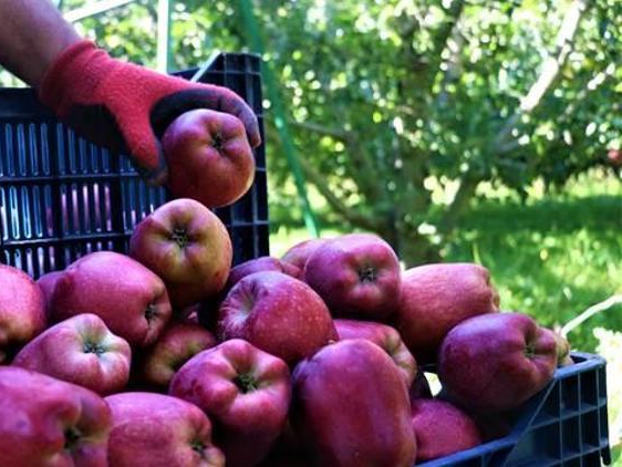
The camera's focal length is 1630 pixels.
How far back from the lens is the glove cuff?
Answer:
1.30 m.
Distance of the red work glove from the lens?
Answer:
1.30 m.
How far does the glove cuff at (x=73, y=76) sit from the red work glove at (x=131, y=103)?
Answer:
0.05 m.
